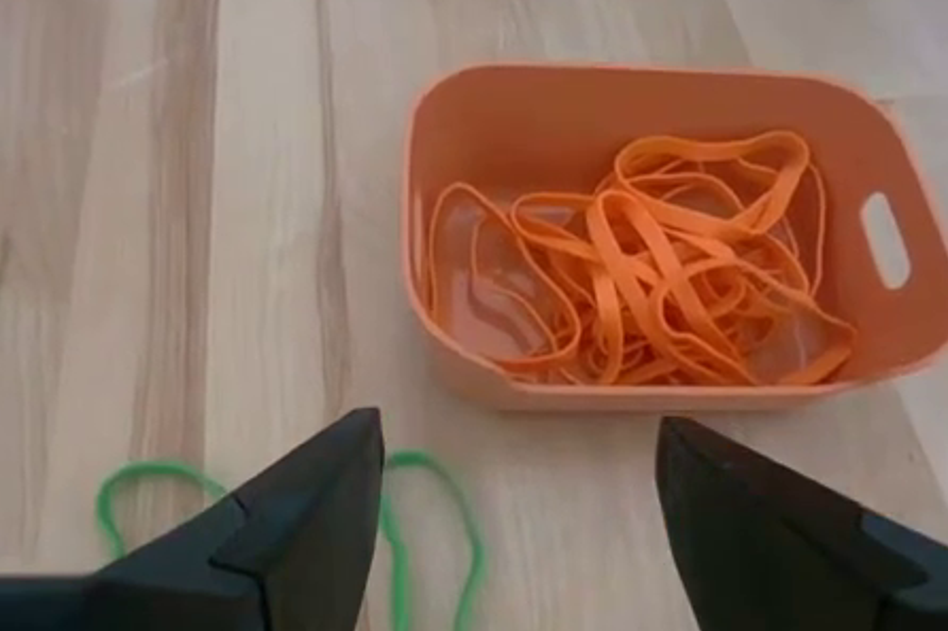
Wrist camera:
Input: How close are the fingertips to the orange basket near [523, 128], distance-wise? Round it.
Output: 15 cm
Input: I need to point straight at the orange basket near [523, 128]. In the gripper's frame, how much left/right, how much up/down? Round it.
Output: right: 1 cm and up: 4 cm
